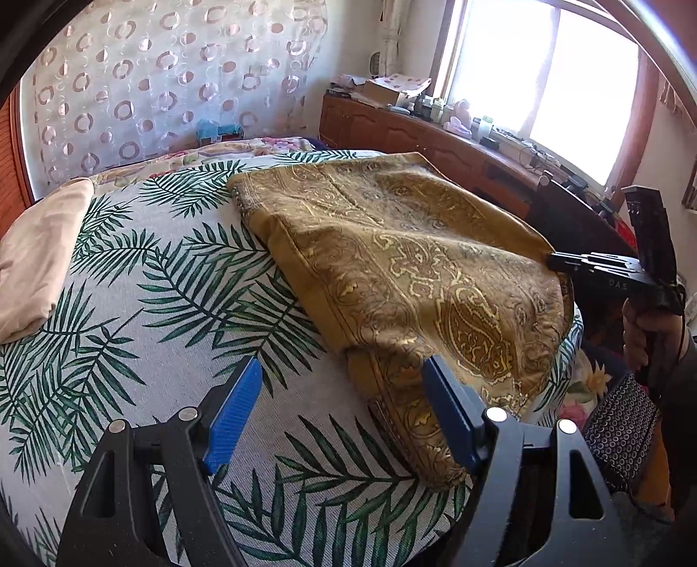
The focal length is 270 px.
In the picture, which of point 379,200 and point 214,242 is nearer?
point 214,242

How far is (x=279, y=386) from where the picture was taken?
142 mm

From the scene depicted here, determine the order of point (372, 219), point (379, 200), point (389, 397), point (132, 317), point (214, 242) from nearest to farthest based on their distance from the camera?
point (389, 397)
point (132, 317)
point (214, 242)
point (372, 219)
point (379, 200)

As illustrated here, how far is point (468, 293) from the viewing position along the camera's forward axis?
15.5 centimetres

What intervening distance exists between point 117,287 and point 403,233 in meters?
0.230

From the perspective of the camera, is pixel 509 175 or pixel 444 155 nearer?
pixel 509 175

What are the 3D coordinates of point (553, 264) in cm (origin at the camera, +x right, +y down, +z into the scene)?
(19.4, -2.8, 18.9)

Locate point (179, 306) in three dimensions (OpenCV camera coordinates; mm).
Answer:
(-114, 8, 164)

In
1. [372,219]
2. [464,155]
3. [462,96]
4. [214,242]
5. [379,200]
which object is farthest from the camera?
[462,96]

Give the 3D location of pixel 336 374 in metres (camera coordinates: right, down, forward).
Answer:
(-0.003, 0.047, 0.153)

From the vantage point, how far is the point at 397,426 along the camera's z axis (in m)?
0.121

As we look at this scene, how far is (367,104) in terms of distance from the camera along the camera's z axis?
1.477 meters

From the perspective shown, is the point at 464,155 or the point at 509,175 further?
the point at 464,155

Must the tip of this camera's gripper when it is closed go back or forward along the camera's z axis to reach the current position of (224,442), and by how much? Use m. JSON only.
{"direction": "back", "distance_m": 0.062}

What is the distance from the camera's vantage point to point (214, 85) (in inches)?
49.68

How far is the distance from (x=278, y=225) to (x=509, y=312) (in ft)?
0.590

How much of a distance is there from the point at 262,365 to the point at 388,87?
1.908 meters

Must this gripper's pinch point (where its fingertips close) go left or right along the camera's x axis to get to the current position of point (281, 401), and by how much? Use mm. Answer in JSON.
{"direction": "left", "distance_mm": 33}

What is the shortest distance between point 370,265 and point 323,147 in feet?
4.170

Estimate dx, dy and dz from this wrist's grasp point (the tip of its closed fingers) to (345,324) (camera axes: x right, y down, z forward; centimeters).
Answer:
(0.2, -1.8, 1.7)

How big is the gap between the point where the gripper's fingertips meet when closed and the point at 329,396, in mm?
27

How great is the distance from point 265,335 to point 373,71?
2444 millimetres

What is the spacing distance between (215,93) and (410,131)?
1.343 meters

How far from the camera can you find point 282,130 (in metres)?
1.789

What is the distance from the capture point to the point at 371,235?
17.9cm

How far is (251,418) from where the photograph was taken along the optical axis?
0.126 meters

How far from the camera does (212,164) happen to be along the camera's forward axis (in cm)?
32.5
